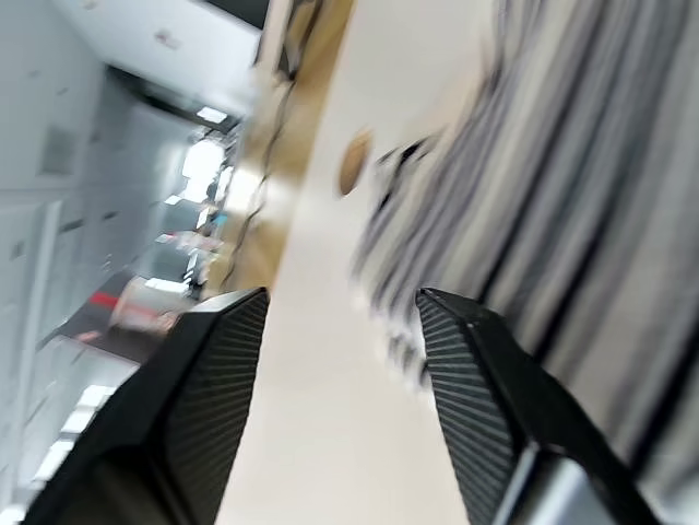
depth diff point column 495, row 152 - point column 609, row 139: 1.3 inches
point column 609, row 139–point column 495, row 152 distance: 1.5 inches
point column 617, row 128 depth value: 3.2 inches
